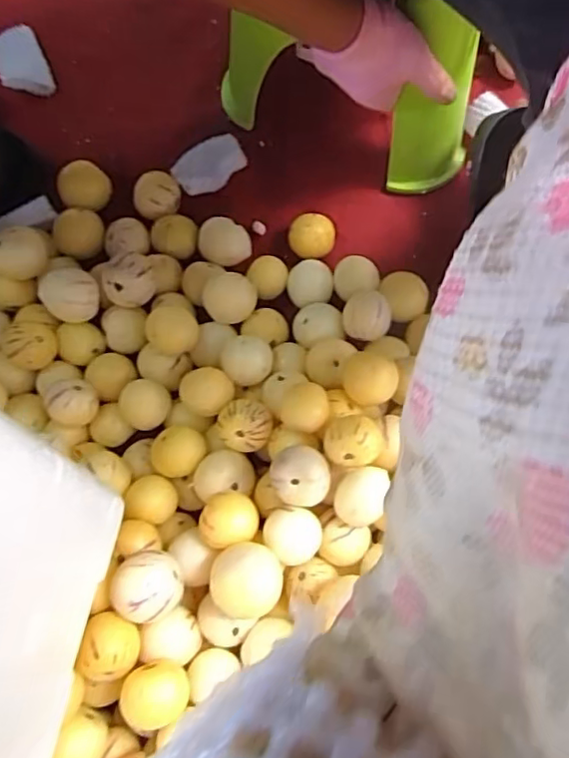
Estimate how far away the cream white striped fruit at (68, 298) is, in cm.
55.7
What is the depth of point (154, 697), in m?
0.42
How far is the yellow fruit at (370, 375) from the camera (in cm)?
52.5
